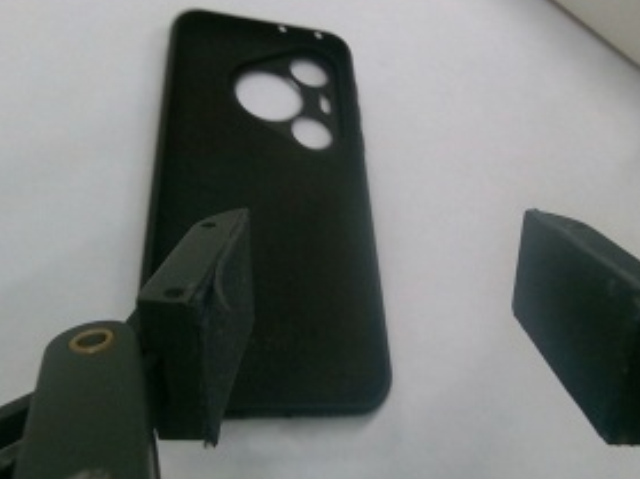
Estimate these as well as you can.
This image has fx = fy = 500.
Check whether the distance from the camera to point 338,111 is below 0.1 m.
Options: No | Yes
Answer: No
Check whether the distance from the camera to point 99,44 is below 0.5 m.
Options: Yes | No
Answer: Yes
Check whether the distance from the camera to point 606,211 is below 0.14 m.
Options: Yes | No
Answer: No
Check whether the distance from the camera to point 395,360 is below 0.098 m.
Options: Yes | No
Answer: No
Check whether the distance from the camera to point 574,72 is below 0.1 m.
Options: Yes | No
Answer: No
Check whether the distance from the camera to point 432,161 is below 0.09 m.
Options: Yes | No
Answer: No
